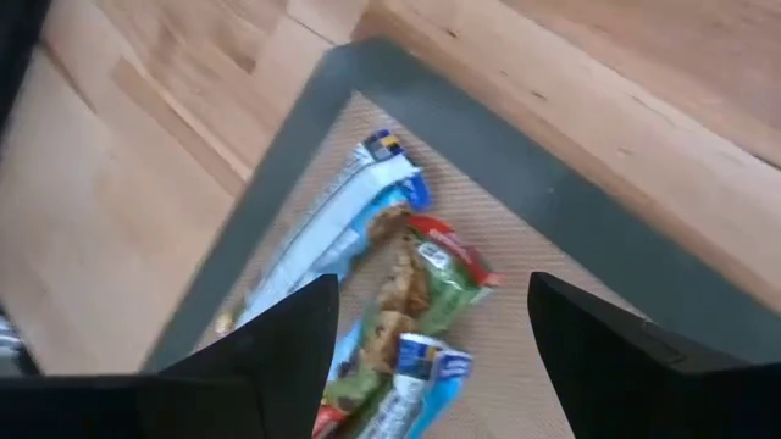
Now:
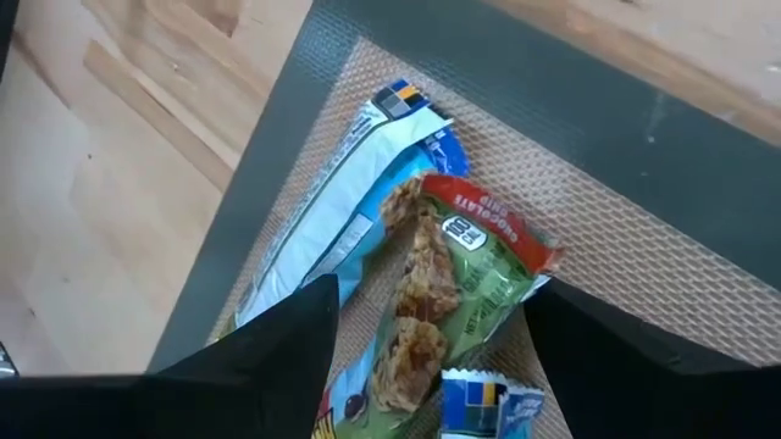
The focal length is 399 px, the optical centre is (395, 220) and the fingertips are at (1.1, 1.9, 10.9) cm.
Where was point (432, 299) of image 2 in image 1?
[410, 300]
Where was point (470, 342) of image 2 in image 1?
[435, 329]
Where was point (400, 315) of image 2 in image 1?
[386, 309]
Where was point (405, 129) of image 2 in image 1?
[386, 171]
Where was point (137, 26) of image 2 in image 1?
[166, 53]
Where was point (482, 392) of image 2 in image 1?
[426, 350]
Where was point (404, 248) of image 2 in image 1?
[380, 253]
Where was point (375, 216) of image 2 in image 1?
[361, 230]
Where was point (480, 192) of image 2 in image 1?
[448, 229]
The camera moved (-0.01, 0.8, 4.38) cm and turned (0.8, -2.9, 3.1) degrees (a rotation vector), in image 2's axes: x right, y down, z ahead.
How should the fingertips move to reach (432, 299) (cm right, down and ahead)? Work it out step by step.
Same point in image 1: (410, 300)
Lens distortion: small
With the camera's turn undone = (410, 300) rotated by (-0.8, 2.9, -3.1) degrees = (435, 305)
Disparity in y = 305 - 299 = 6 px, too small to triangulate
Depth by eye: about 9.1 cm
Right of the camera = (x - centre x) * depth / focal length = (432 - 395) * 9.1 / 399 = 0.8 cm
Down from the camera = (y - centre y) * depth / focal length = (299 - 220) * 9.1 / 399 = 1.8 cm
From the fingertips = (right, down, depth) - fingertips = (0.8, 1.8, 9.1) - (1.1, 1.9, 10.9) = (-0.3, -0.1, -1.8) cm
Between the fingers? yes
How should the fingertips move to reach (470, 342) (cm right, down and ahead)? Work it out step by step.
Same point in image 1: (435, 329)
Lens distortion: small
With the camera's turn undone = (435, 329) rotated by (-0.8, 2.9, -3.1) degrees = (462, 333)
Disparity in y = 333 - 342 = -9 px, too small to triangulate
Depth by eye: about 8.9 cm
Right of the camera = (x - centre x) * depth / focal length = (470 - 395) * 8.9 / 399 = 1.7 cm
Down from the camera = (y - centre y) * depth / focal length = (342 - 220) * 8.9 / 399 = 2.7 cm
From the fingertips = (right, down, depth) - fingertips = (1.7, 2.7, 8.9) - (1.1, 1.9, 10.9) = (0.6, 0.8, -2.0) cm
Between the fingers? yes
